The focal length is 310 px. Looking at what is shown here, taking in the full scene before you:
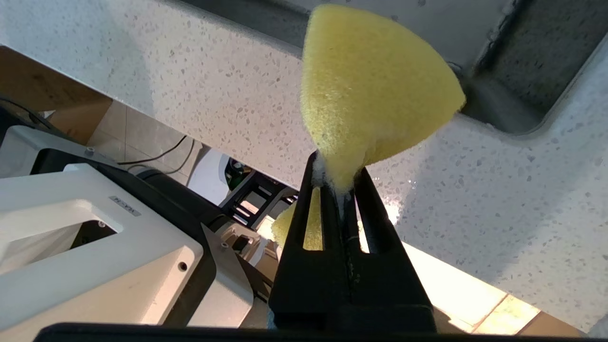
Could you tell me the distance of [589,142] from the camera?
17.3 cm

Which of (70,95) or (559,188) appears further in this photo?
(70,95)

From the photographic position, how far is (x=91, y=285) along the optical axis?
0.776ft

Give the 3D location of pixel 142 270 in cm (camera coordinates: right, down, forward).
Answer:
(-15.5, 9.2, 28.8)

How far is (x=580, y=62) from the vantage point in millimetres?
175

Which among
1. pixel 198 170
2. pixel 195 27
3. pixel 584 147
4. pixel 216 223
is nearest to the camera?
pixel 584 147

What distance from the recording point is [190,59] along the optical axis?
243 millimetres

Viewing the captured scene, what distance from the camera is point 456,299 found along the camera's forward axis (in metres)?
1.162

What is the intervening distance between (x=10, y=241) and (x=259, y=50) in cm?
28.3

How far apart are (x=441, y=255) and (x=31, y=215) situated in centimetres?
35.9

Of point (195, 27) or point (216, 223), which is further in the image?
point (216, 223)

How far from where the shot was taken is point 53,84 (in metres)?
1.240

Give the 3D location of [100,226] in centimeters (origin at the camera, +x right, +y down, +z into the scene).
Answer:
(-25.7, 6.7, 38.0)

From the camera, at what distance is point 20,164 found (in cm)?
36.6

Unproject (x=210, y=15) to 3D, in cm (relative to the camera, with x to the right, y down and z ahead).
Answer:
(-7.2, -11.8, 22.7)

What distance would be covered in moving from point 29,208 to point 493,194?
0.380 meters

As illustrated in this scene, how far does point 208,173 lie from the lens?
1.098m

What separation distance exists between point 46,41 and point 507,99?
0.419 metres

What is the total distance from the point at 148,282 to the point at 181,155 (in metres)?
1.191

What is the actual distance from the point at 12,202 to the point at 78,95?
1.328m

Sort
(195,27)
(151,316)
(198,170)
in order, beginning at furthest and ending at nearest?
(198,170) > (151,316) > (195,27)

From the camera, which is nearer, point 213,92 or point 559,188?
point 559,188

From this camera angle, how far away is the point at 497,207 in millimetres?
203
